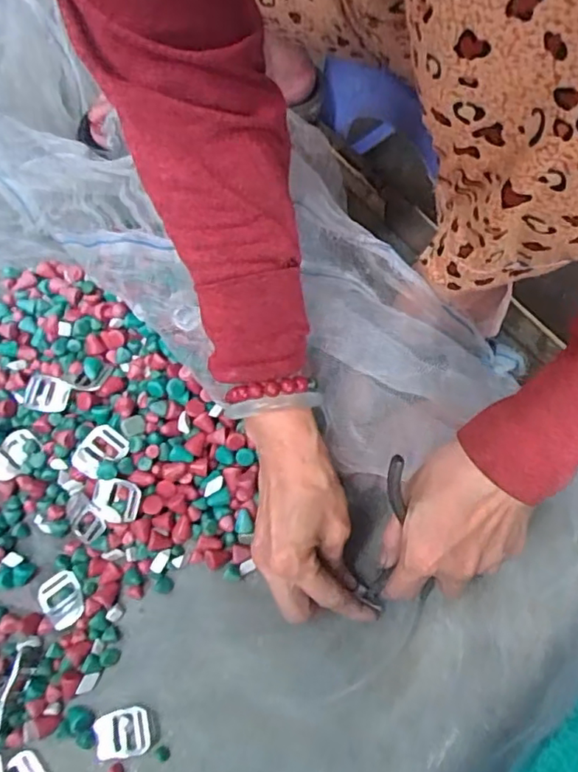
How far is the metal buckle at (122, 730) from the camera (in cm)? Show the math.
Endpoints: (94, 734), (152, 734)
Actual size ≈ 3.8 cm
Size in the image = 152 - 94 = 58 px
Focal length ≈ 580 px
Depth = focal length × actual size / size in the image = 580 × 3.8 / 58 = 38.0 cm
